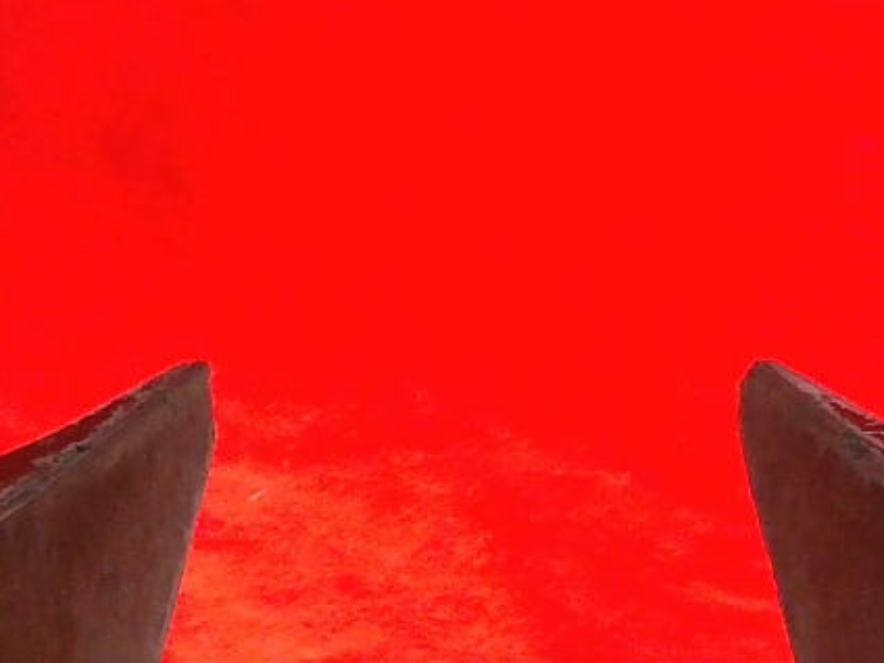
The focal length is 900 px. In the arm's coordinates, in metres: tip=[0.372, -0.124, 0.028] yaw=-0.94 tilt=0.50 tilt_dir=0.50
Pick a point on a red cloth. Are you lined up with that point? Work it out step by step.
Red cloth: at (480, 99)
Going straight down, the gripper lands at: (467, 333)
Error right in the image ≈ 0.003 m
Error up in the image ≈ 0.043 m
Image right, in the arm's axes = (cos(yaw), sin(yaw)) = (cos(-0.94), sin(-0.94)) = (0.590, -0.808)
Image up, in the arm's axes = (-sin(yaw), cos(yaw)) = (0.808, 0.590)
Move = error right * image right + error up * image up = 0.003 * (0.590, -0.808) + 0.043 * (0.808, 0.590) = (0.037, 0.023) m
Goal = tip + move = (0.372, -0.124) + (0.037, 0.023) = (0.409, -0.101) m
Length of the move = sqrt(0.037^2 + 0.023^2) = 0.044 m
Lined up (within 0.02 m)? 0.044 >= 0.02, so no
